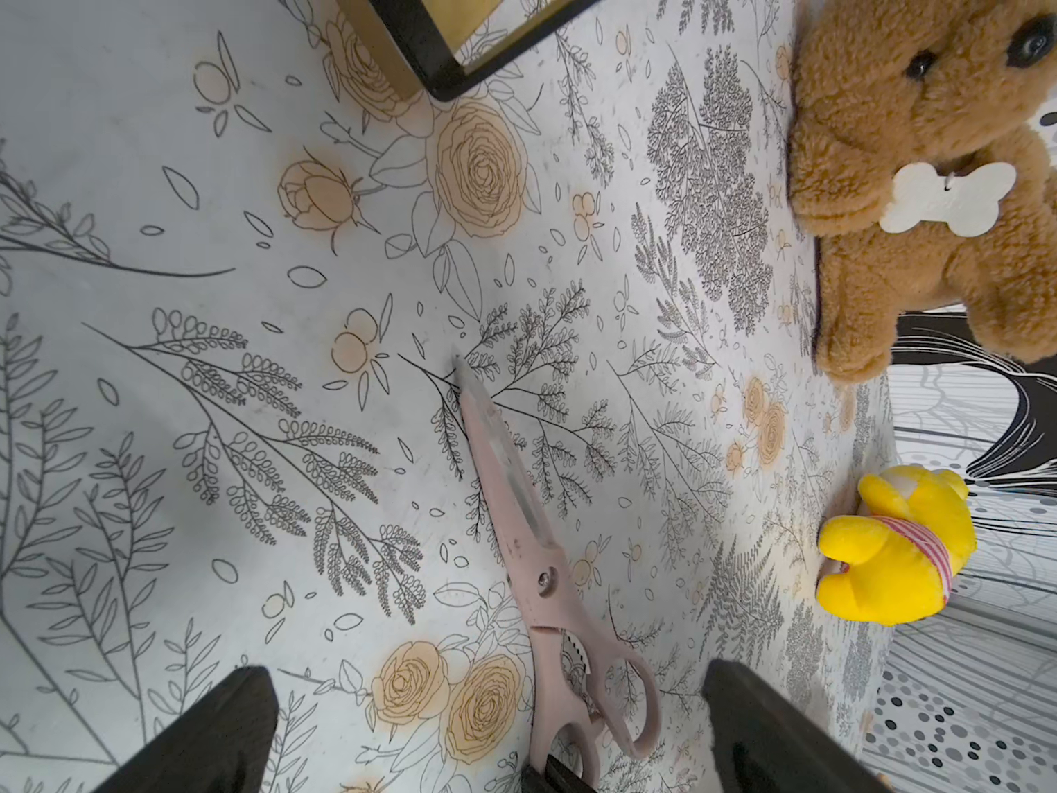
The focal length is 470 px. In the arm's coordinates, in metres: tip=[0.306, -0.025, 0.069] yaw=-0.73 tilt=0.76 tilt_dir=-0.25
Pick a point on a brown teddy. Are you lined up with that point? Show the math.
Brown teddy: pixel (922, 79)
Going straight down, the gripper lands at: (352, 577)
Error right in the picture ≈ 0.286 m
Error up in the picture ≈ 0.189 m
Picture right, in the arm's axes = (cos(yaw), sin(yaw)) = (cos(-0.73), sin(-0.73)) = (0.745, -0.667)
Picture up, in the arm's axes = (-sin(yaw), cos(yaw)) = (0.667, 0.745)
Move = error right * picture right + error up * picture up = 0.286 * (0.745, -0.667) + 0.189 * (0.667, 0.745) = (0.339, -0.050) m
Goal = tip + move = (0.306, -0.025) + (0.339, -0.050) = (0.645, -0.075) m
Distance to move = sqrt(0.339^2 + (-0.050)^2) = 0.343 m
Lined up (within 0.02 m)? 0.343 >= 0.02, so no
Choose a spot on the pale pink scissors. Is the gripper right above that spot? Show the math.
Pale pink scissors: pixel (552, 611)
Going straight down, the gripper lands at: (352, 577)
Error right in the picture ≈ 0.080 m
Error up in the picture ≈ -0.035 m
Picture right, in the arm's axes = (cos(yaw), sin(yaw)) = (cos(-0.73), sin(-0.73)) = (0.745, -0.667)
Picture up, in the arm's axes = (-sin(yaw), cos(yaw)) = (0.667, 0.745)
Move = error right * picture right + error up * picture up = 0.080 * (0.745, -0.667) + (-0.035) * (0.667, 0.745) = (0.036, -0.079) m
Goal = tip + move = (0.306, -0.025) + (0.036, -0.079) = (0.342, -0.104) m
Distance to move = sqrt(0.036^2 + (-0.079)^2) = 0.087 m
Lined up (within 0.02 m)? 0.087 >= 0.02, so no
